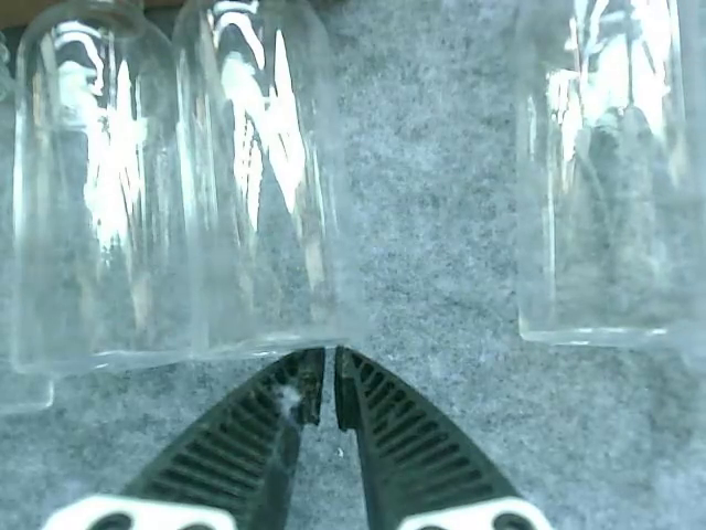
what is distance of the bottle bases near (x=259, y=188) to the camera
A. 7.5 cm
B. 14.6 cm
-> B.
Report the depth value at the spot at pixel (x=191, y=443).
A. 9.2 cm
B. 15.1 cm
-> A.
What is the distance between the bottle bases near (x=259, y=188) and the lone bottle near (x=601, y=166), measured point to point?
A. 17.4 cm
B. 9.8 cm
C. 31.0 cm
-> B.
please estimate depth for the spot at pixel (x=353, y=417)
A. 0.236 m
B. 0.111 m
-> B.
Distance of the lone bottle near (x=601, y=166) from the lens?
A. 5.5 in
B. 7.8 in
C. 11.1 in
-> A.
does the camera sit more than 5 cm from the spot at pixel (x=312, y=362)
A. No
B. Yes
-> B.
